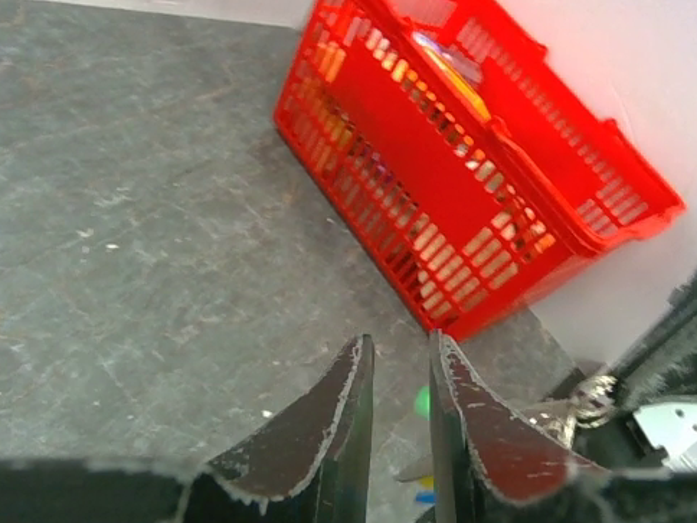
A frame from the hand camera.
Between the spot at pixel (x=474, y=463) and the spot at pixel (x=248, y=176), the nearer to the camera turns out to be the spot at pixel (x=474, y=463).
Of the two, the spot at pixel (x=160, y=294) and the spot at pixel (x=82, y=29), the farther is the spot at pixel (x=82, y=29).
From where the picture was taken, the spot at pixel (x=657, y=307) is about eight hundred six millimetres away.
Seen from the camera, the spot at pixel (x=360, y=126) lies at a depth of seven hundred three millimetres.
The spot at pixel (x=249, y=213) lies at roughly six hundred ninety-six millimetres from the camera.
